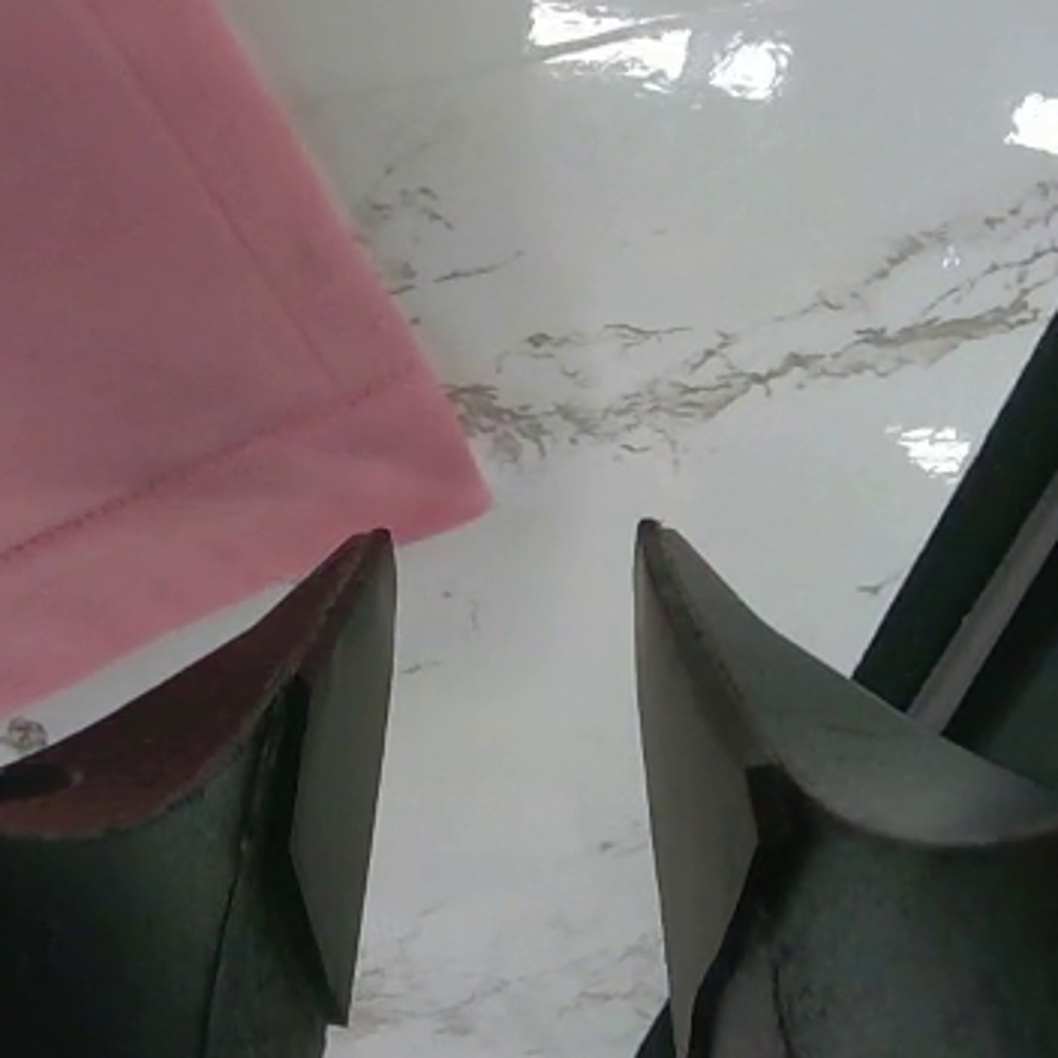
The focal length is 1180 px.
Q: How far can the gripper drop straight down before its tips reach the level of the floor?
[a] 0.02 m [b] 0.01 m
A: [a] 0.02 m
